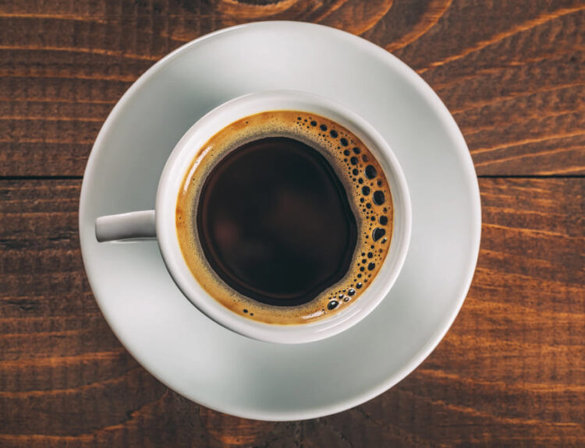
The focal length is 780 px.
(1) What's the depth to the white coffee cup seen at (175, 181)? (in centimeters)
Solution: 26.2 centimeters
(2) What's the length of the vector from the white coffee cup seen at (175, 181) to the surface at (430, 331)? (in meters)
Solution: 0.106 meters
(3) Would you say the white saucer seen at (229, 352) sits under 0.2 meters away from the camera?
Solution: no
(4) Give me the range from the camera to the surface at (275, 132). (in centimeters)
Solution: 28.6 centimeters
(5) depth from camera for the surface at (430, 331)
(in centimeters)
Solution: 28.2 centimeters
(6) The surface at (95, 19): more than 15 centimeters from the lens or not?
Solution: yes
